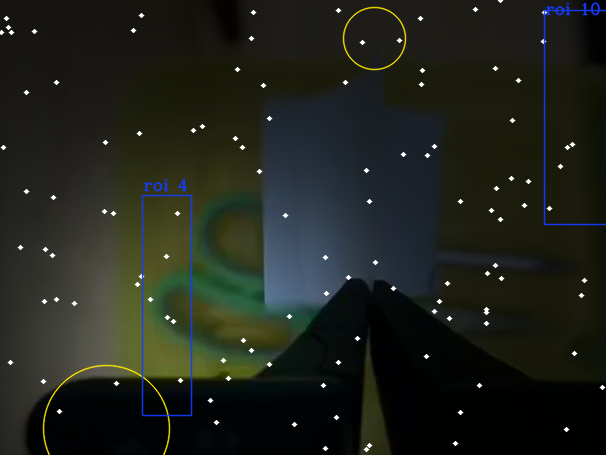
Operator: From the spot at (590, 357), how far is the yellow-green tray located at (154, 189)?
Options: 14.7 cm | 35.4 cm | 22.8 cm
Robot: 22.8 cm
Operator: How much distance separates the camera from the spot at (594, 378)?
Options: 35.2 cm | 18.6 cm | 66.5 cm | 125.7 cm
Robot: 18.6 cm
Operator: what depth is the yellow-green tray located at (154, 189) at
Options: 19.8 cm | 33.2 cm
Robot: 19.8 cm
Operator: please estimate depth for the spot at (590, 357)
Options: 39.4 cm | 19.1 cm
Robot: 19.1 cm
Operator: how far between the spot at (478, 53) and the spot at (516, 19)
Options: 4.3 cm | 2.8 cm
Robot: 2.8 cm
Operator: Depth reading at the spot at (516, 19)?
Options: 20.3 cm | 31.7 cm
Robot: 20.3 cm
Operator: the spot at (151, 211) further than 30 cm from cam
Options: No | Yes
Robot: No
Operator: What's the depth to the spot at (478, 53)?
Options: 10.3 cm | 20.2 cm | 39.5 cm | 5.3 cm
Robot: 20.2 cm
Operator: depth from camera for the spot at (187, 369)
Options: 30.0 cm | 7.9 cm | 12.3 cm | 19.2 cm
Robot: 19.2 cm
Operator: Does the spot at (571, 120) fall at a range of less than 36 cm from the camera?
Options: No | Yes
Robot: Yes
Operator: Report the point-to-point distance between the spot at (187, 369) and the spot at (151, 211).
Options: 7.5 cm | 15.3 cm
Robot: 7.5 cm
